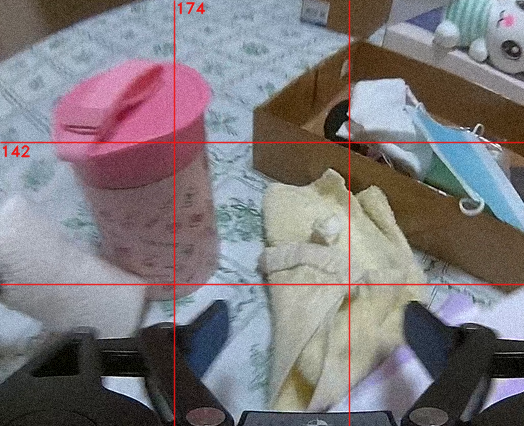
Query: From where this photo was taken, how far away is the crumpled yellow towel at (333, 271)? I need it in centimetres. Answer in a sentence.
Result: The crumpled yellow towel at (333, 271) sits 20.1 cm from the camera.
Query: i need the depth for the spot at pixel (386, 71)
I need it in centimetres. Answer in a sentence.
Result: The estimated depth of the spot at pixel (386, 71) from the camera is 41.9 cm.
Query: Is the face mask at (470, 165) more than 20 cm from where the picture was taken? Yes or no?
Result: Yes
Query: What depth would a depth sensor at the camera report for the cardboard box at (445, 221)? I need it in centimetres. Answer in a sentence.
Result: The cardboard box at (445, 221) lies at roughly 24.9 cm from the camera.
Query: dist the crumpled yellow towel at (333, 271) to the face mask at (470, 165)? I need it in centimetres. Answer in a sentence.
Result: The real-world distance between the crumpled yellow towel at (333, 271) and the face mask at (470, 165) is approximately 20.0 cm.
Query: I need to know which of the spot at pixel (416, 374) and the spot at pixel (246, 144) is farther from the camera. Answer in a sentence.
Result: Depth comparison of the spot at pixel (416, 374) and the spot at pixel (246, 144): the farther is the spot at pixel (246, 144).
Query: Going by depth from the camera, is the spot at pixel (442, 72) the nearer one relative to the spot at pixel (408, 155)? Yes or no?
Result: No
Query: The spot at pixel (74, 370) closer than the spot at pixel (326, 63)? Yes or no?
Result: Yes
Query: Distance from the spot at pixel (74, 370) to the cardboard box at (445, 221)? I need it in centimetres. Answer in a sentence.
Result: In the real scene, the cardboard box at (445, 221) and the spot at pixel (74, 370) are separated by 24.8 cm, point to point.
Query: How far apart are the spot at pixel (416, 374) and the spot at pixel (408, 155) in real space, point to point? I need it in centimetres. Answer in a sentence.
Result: Between the spot at pixel (416, 374) and the spot at pixel (408, 155), the distance is 20.6 cm.
